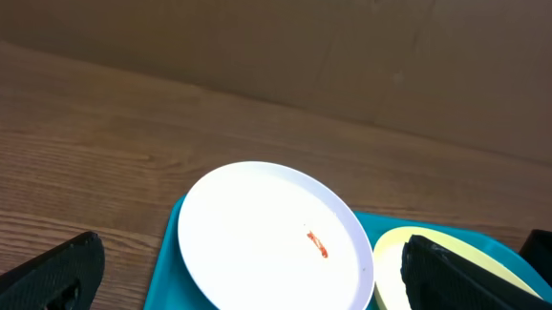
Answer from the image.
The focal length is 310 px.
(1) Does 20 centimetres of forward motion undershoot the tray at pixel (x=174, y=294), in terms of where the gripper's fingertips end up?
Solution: nope
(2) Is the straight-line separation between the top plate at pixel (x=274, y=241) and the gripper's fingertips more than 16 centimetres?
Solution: yep
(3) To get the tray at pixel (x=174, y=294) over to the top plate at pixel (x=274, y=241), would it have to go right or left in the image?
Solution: right
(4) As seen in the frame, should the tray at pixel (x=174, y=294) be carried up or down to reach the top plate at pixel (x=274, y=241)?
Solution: up
